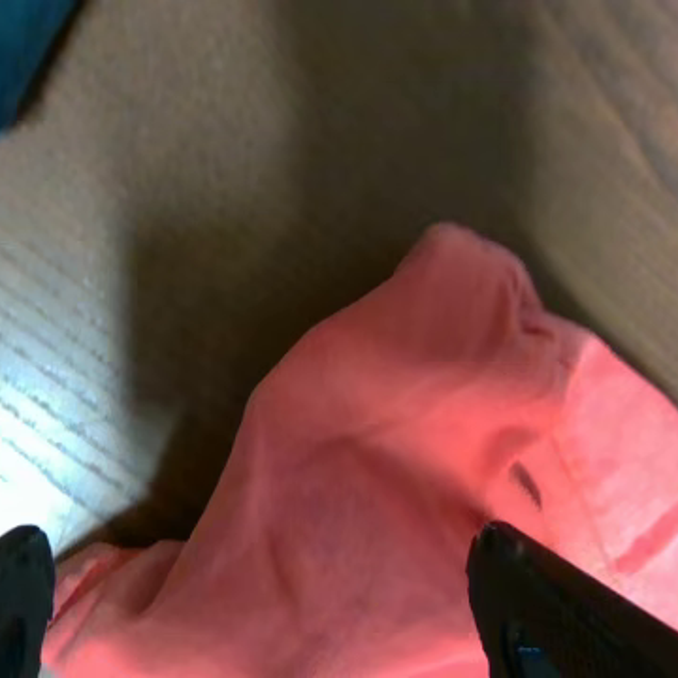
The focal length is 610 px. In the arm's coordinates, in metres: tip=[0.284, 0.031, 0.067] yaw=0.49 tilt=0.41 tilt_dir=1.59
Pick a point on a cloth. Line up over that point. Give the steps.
Cloth: pixel (449, 415)
Going straight down, the gripper lands at: (205, 432)
Gap right in the picture ≈ 0.057 m
Gap up in the picture ≈ 0.009 m
Picture right, in the arm's axes = (cos(yaw), sin(yaw)) = (cos(0.49), sin(0.49)) = (0.882, 0.471)
Picture up, in the arm's axes = (-sin(yaw), cos(yaw)) = (-0.471, 0.882)
Move = gap right × picture right + gap up × picture up = 0.057 × (0.882, 0.471) + 0.009 × (-0.471, 0.882) = (0.046, 0.035) m
Goal = tip + move = (0.284, 0.031) + (0.046, 0.035) = (0.330, 0.066) m
Distance to move = √(0.046² + 0.035²) = 0.058 m
Lined up before moving (within 0.02 m)? 0.058 ≥ 0.02, so no
